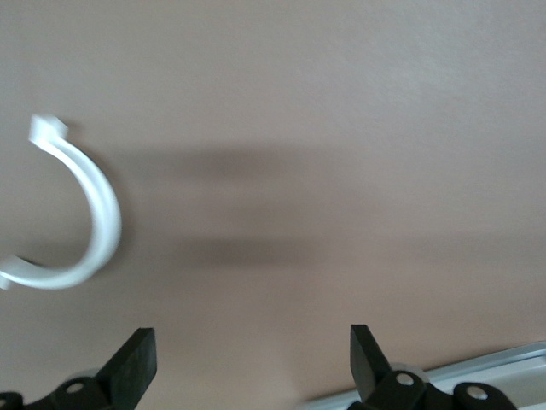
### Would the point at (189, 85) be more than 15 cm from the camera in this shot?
yes

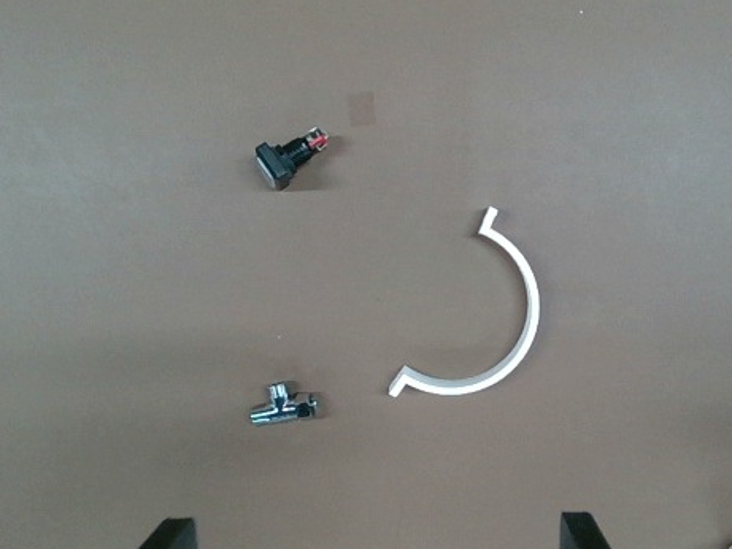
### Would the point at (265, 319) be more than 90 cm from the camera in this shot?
no

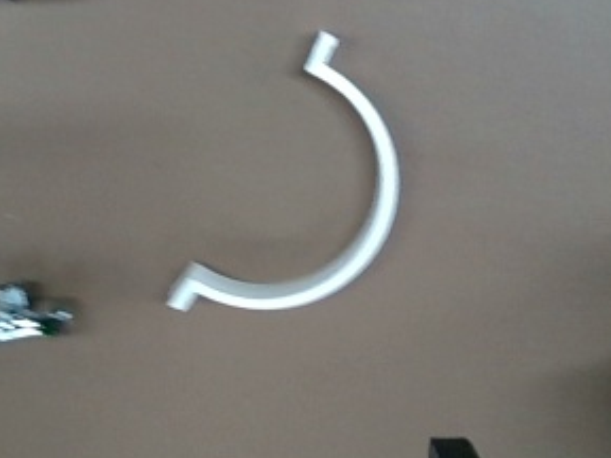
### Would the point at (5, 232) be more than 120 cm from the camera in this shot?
no

